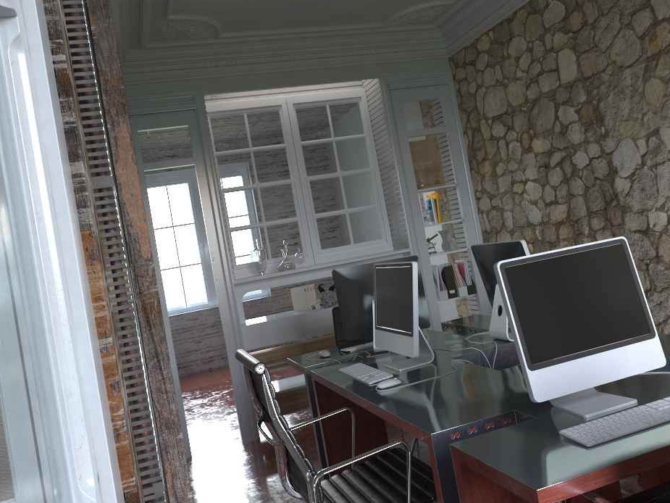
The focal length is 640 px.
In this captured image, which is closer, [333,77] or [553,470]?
[553,470]

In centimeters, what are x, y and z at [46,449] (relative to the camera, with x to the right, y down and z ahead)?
(-19, 13, 43)

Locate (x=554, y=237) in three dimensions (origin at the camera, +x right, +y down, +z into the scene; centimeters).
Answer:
(158, -10, 461)

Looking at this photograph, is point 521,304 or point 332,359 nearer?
point 521,304

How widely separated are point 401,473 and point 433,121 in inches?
165

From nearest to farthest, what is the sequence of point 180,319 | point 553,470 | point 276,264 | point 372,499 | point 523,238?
point 553,470 → point 372,499 → point 523,238 → point 276,264 → point 180,319

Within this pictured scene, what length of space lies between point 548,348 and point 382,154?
3.84 meters

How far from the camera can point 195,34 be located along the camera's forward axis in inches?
178

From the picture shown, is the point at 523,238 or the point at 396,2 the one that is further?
the point at 523,238

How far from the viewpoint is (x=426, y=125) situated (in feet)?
20.1

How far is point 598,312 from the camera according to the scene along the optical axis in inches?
77.2

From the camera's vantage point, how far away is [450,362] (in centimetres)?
292

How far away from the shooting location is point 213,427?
5.50 meters

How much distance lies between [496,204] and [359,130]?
4.47ft

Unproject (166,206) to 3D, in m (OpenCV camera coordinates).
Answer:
(-2.26, -0.60, 8.59)

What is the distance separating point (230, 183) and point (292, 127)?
28.4 inches

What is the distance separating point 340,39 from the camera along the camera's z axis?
16.8ft

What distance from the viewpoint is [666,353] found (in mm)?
2413

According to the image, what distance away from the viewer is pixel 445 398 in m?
2.35

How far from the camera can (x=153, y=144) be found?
4820mm

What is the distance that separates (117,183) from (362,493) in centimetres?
139

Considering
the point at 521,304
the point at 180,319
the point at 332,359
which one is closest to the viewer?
the point at 521,304

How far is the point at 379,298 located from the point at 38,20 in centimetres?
271
